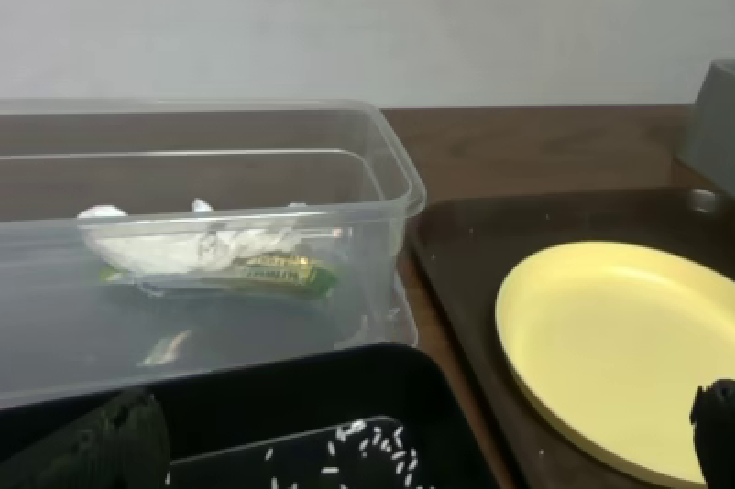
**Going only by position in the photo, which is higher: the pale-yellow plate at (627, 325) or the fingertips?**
the pale-yellow plate at (627, 325)

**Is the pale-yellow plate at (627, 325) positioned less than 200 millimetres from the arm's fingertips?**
no

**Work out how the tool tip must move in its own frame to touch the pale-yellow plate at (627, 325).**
right 125 millimetres, down 156 millimetres, forward 228 millimetres

